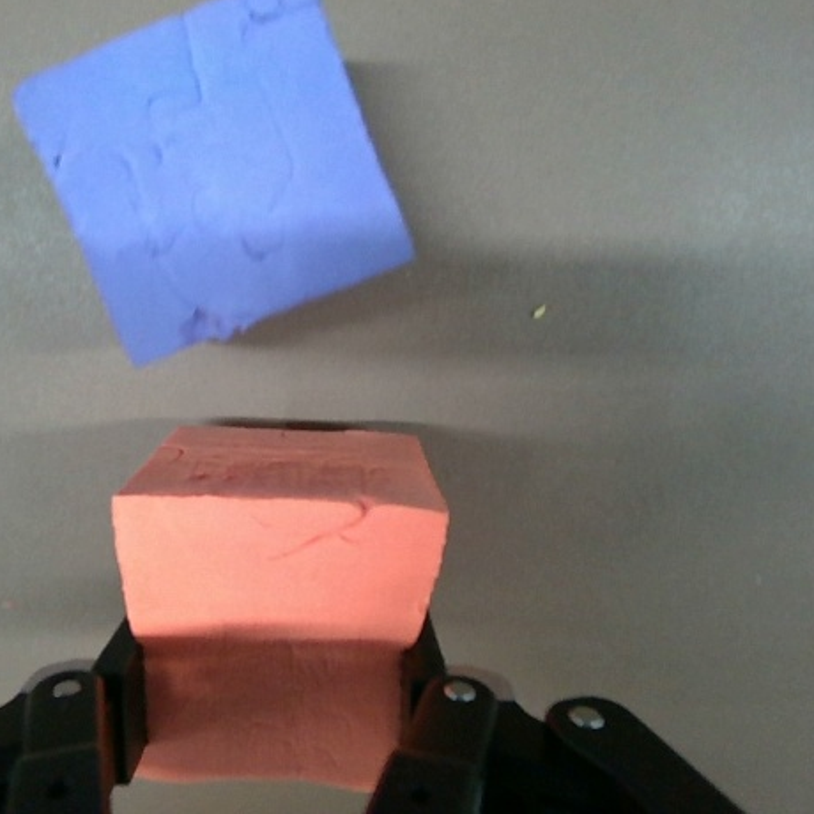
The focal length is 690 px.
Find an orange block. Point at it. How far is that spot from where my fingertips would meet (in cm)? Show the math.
Where the fingertips would meet: at (281, 656), depth ~ 16.4 cm
Orange block: at (280, 552), depth ~ 12.7 cm
Forward = object depth - fingertip depth = 12.7 - 16.4 = -3.7 cm
Right of the fingertips ~ 0.2 cm
Down from the fingertips ~ -3.3 cm
Total distance = sqrt(forward**2 + right**2 + down**2) = sqrt((-3.7)**2 + 0.2**2 + (-3.3)**2) = 5.0 cm
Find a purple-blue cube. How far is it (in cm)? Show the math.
Position in the image: (202, 145)
Opposite edges: (155, 23), (282, 310)
Apparent size = sqrt((282 - 155)**2 + (310 - 23)**2) = 314 px
Actual size ~ 5.7 cm
Depth = focal length * actual size / apparent size = 690 * 5.7 / 314 = 12.5 cm
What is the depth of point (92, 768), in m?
0.088
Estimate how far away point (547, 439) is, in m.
0.201
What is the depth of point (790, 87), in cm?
18.2
